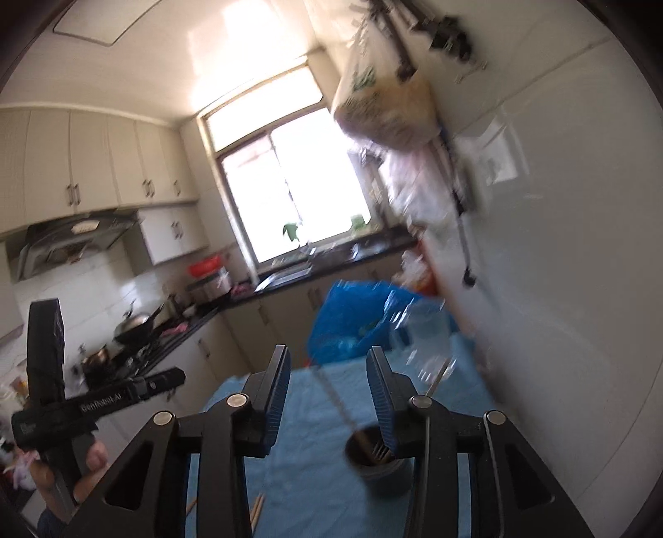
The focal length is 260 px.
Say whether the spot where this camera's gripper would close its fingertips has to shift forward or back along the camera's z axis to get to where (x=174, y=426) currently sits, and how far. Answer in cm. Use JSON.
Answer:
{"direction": "back", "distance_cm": 6.8}

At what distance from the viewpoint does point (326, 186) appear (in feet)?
6.553

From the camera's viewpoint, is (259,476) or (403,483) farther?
(259,476)

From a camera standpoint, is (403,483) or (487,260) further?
(487,260)

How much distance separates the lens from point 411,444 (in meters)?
0.063

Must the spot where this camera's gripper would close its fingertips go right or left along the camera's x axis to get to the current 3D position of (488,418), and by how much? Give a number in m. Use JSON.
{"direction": "right", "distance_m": 0.051}

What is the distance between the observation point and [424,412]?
0.069 m

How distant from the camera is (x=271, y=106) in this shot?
6.030 feet

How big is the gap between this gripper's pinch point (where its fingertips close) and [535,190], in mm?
338

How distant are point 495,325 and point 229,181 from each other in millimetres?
2343

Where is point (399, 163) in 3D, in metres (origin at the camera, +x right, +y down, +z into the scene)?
(0.193, -0.330, 0.604)

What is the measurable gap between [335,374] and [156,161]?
6.910 ft

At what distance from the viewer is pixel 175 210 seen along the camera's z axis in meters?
1.821

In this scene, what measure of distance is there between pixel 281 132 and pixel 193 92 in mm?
923

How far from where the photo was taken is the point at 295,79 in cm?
172.4

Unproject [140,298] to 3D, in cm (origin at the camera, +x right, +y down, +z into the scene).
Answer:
(-145.4, 9.2, 159.9)

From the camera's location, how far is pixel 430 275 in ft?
4.035

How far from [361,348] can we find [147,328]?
130.5cm

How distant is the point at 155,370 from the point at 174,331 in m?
0.408

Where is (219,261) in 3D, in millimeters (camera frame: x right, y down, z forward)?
(-943, -221, 2098)

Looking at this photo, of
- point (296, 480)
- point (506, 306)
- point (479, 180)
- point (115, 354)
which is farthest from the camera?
point (115, 354)

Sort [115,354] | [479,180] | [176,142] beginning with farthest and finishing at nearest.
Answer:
[176,142]
[115,354]
[479,180]

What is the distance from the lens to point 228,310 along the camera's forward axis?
175.0 centimetres

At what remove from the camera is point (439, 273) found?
1.084m

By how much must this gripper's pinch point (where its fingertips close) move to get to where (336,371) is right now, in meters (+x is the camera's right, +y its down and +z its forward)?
(0.023, 0.179, 0.493)

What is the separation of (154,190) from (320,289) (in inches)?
58.40

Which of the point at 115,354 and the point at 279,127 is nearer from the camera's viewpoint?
the point at 115,354
